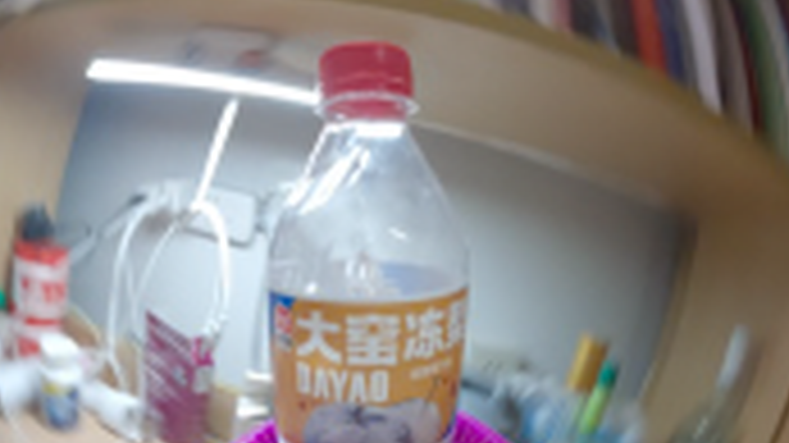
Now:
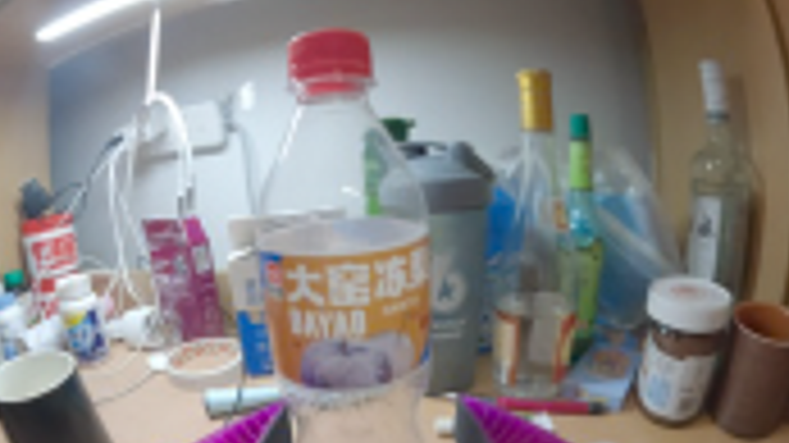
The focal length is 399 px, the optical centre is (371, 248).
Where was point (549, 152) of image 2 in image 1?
[578, 413]
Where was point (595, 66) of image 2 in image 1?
[627, 277]
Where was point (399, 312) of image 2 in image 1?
moved
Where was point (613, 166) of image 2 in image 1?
[620, 412]
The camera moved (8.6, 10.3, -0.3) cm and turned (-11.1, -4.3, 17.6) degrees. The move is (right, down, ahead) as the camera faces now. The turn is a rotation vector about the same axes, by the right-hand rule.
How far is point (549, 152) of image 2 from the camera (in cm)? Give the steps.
In image 1: (578, 413)
Lens distortion: too large to triangulate
Depth by eye ≈ 30.3 cm
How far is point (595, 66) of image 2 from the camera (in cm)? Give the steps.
In image 1: (627, 277)
Lens distortion: too large to triangulate
Depth by eye ≈ 53.4 cm
